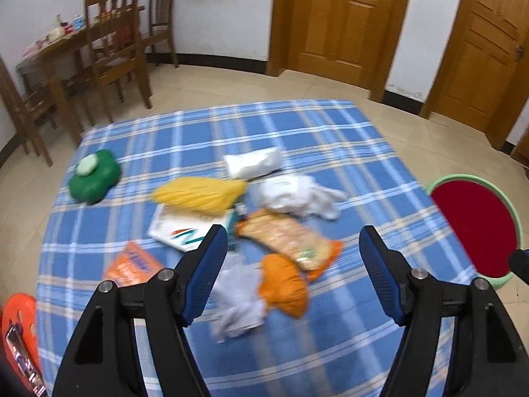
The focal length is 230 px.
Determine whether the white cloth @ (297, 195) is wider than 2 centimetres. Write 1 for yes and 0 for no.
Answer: 1
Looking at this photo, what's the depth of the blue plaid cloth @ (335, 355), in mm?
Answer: Approximately 149 millimetres
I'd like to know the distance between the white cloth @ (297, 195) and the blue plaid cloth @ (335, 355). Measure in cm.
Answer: Approximately 16.0 centimetres
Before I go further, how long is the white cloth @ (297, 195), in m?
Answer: Approximately 0.084 metres
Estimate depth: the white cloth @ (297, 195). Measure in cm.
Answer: Approximately 22.6 centimetres
